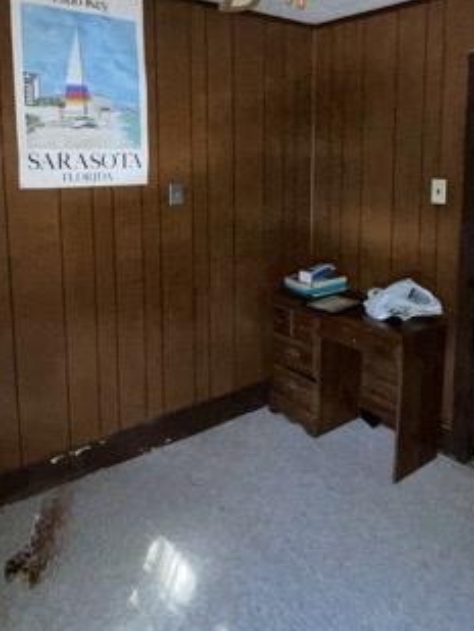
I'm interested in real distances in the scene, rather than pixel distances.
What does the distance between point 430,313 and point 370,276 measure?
1.60ft

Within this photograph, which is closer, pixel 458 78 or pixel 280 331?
pixel 458 78

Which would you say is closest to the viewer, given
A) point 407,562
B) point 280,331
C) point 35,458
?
point 407,562

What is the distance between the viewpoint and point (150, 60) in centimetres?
225

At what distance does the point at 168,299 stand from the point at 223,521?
1.05 metres

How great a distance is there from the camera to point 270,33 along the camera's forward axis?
8.53ft

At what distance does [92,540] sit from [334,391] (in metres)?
1.37

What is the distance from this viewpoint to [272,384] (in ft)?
10.2

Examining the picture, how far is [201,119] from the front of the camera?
2501 millimetres

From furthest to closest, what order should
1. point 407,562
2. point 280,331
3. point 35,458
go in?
point 280,331 > point 35,458 > point 407,562

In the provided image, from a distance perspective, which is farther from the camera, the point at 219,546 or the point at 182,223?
the point at 182,223

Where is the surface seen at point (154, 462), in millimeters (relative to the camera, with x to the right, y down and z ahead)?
(-400, 678, 2705)

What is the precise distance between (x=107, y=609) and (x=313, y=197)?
2.25 m

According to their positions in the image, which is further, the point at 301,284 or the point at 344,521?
the point at 301,284

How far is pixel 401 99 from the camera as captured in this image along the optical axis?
8.08ft

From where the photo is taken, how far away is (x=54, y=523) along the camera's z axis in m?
2.30

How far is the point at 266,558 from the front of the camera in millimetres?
2102

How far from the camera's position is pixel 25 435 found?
2417 mm

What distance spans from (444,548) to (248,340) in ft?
4.62

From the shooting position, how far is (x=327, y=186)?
9.75 feet

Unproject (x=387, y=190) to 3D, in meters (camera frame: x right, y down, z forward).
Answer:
(0.83, -0.71, 2.67)

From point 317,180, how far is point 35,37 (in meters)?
1.75

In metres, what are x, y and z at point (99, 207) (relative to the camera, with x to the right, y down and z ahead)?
(-0.64, -0.53, 2.33)
